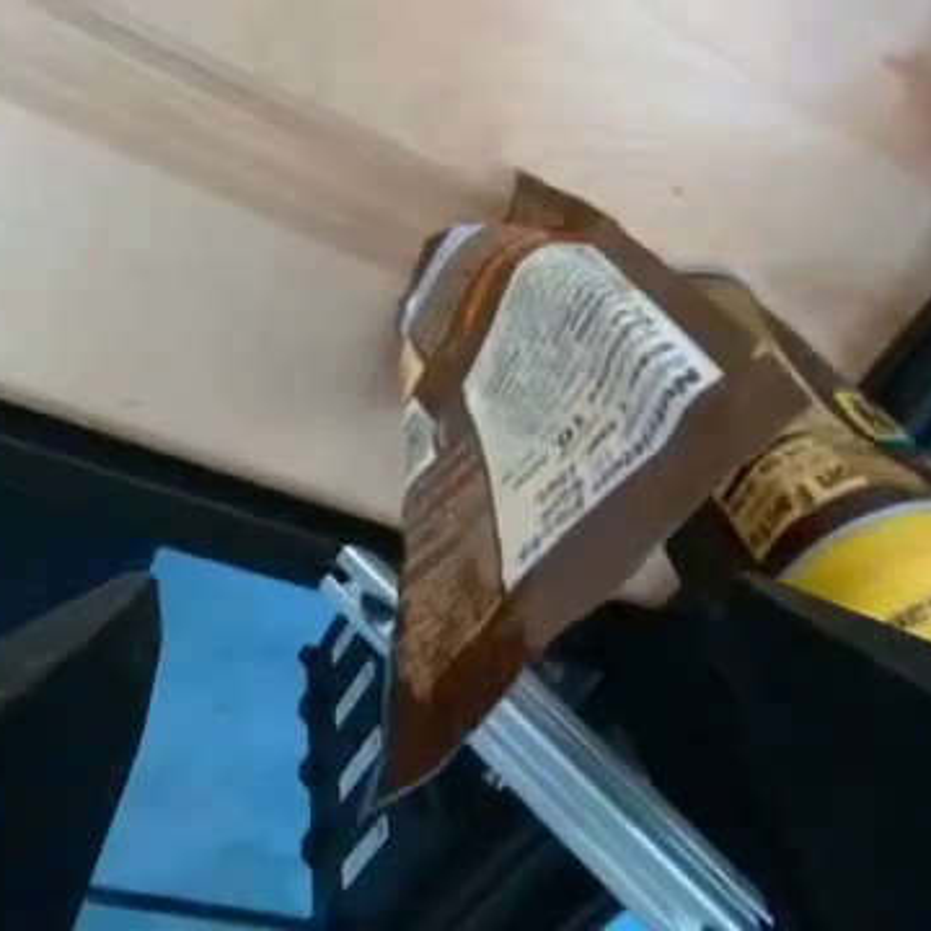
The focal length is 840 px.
To have my jaws aim straight at the brown-orange packet at pixel column 546, row 440, which way in my camera view: up or down? Tell me briefly. Shift up.
For alignment with the yellow-lidded jar at pixel column 909, row 554, how should the TCP move sideways and vertically in the tool frame? Tell me briefly. Correction is 6.7 cm to the right and 0.2 cm up.
Tell me whether the brown-orange packet at pixel column 546, row 440 sits left of the fingers. Return a boolean. False
The brown-orange packet at pixel column 546, row 440 — how far ahead of the fingertips along the approach axis? Tell me briefly. 1.1 cm.
